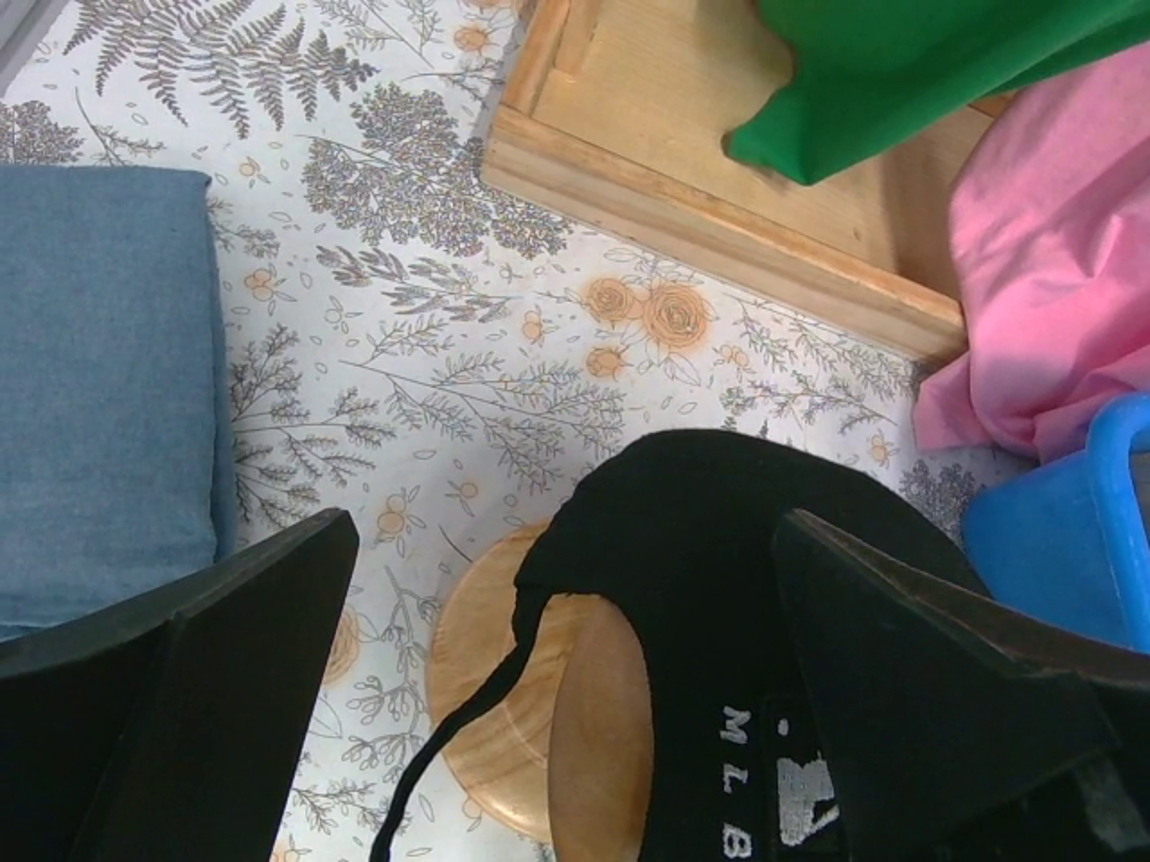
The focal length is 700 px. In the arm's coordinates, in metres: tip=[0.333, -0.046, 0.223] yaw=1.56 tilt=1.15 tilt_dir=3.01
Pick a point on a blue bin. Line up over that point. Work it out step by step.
Blue bin: at (1055, 537)
Where the gripper would land: (462, 581)
Gap right in the picture ≈ 0.293 m
Gap up in the picture ≈ 0.024 m
Picture right, in the arm's axes = (cos(yaw), sin(yaw)) = (cos(1.56), sin(1.56)) = (0.011, 1.000)
Picture up, in the arm's axes = (-sin(yaw), cos(yaw)) = (-1.000, 0.011)
Move = gap right × picture right + gap up × picture up = 0.293 × (0.011, 1.000) + 0.024 × (-1.000, 0.011) = (-0.021, 0.293) m
Target = tip + move = (0.333, -0.046) + (-0.021, 0.293) = (0.312, 0.247) m
Length of the move = √((-0.021)² + 0.293²) = 0.294 m
Lined up before moving (within 0.02 m)? 0.294 ≥ 0.02, so no
